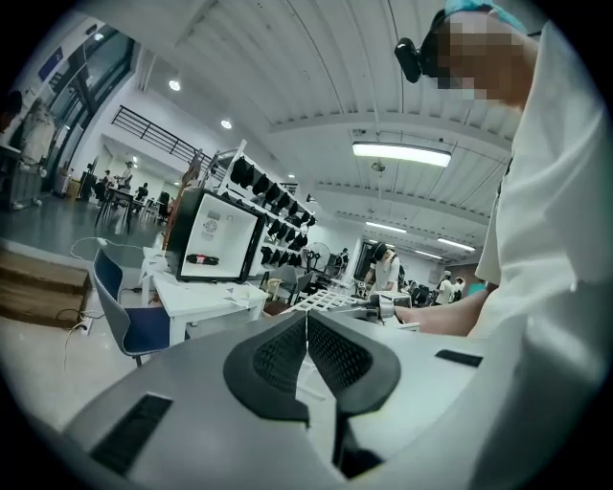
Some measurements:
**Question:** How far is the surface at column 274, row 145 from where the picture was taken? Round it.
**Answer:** 2.3 meters

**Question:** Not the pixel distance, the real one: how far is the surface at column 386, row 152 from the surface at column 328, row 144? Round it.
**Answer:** 1.1 meters

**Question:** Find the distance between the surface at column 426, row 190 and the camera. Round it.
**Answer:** 2.3 meters

